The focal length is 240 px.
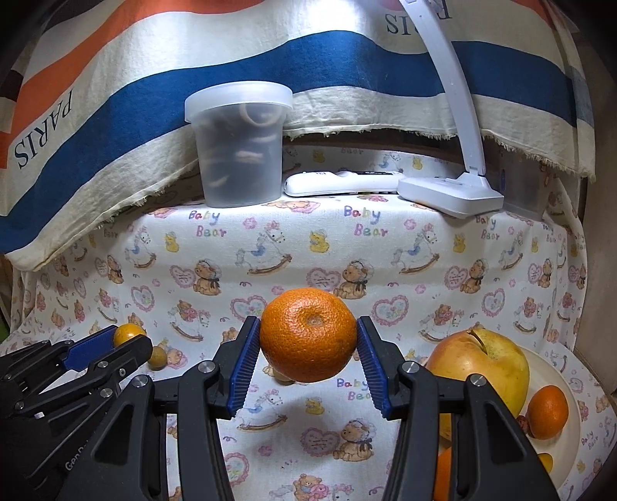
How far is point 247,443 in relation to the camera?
0.13 metres

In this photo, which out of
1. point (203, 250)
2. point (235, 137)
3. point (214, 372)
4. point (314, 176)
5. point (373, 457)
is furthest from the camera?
point (314, 176)

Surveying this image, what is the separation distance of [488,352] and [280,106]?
25.3cm

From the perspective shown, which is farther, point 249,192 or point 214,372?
point 249,192

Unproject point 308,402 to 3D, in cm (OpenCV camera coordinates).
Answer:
(0.0, 12.1, 17.5)

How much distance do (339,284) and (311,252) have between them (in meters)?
0.04

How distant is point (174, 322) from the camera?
0.732 ft

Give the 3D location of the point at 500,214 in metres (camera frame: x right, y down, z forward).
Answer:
(0.209, -0.050, 0.193)

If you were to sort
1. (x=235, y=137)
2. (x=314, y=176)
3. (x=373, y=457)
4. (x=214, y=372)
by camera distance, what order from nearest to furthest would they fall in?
(x=214, y=372) < (x=373, y=457) < (x=235, y=137) < (x=314, y=176)

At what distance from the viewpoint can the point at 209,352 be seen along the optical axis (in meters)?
0.22

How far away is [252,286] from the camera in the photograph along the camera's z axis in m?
0.21

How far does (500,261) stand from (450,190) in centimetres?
10.7

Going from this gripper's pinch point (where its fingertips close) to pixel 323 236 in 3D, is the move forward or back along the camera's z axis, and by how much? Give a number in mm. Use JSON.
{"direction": "forward", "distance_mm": 60}

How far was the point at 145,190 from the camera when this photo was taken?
17.4 cm

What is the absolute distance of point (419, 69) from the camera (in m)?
0.20

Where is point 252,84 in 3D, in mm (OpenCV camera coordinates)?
(-44, -138, 145)

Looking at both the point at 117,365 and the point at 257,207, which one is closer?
the point at 117,365

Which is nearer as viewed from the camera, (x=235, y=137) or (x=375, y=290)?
(x=235, y=137)

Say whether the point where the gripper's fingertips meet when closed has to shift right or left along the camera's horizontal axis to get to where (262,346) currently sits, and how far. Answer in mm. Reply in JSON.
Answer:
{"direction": "left", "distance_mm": 24}

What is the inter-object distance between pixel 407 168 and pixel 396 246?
0.15 metres

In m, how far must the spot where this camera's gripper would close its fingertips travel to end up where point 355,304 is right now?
0.09

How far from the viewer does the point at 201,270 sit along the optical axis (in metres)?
0.20

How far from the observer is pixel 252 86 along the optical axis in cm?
14.5

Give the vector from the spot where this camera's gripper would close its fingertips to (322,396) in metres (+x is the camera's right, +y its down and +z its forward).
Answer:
(0.011, 0.082, 0.051)

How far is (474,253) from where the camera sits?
7.58 inches

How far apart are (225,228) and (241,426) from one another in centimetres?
16.4
